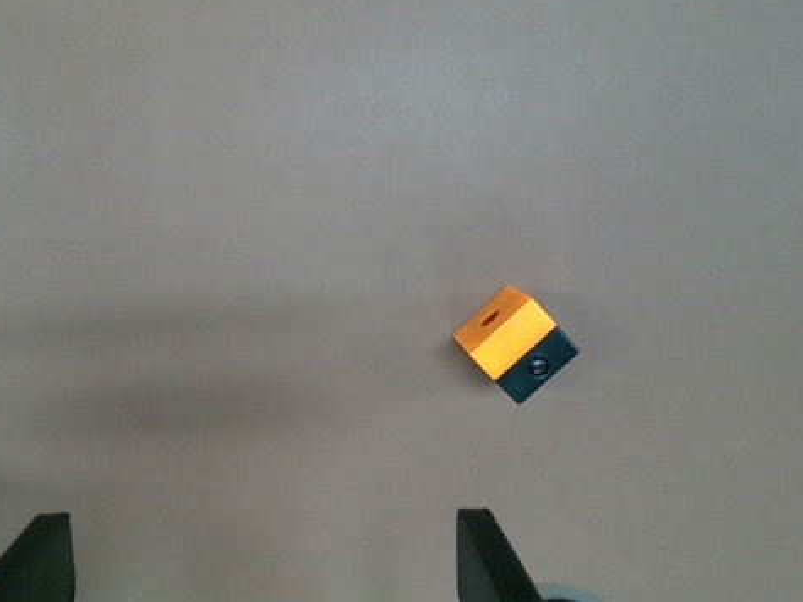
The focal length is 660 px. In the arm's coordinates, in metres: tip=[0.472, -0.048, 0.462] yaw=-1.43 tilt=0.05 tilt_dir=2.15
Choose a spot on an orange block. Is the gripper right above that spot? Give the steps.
Orange block: pixel (506, 333)
Spot straight below the gripper: (314, 276)
Offset right in the image ≈ 0.166 m
Offset up in the image ≈ -0.041 m
Image right, in the arm's axes = (cos(yaw), sin(yaw)) = (cos(-1.43), sin(-1.43)) = (0.140, -0.990)
Image up, in the arm's axes = (-sin(yaw), cos(yaw)) = (0.990, 0.140)
Move = offset right × image right + offset up × image up = 0.166 × (0.140, -0.990) + (-0.041) × (0.990, 0.140) = (-0.017, -0.170) m
Target = tip + move = (0.472, -0.048) + (-0.017, -0.170) = (0.455, -0.218) m
Distance to move = √((-0.017)² + (-0.170)²) = 0.171 m
Lined up (within 0.02 m)? 0.171 ≥ 0.02, so no
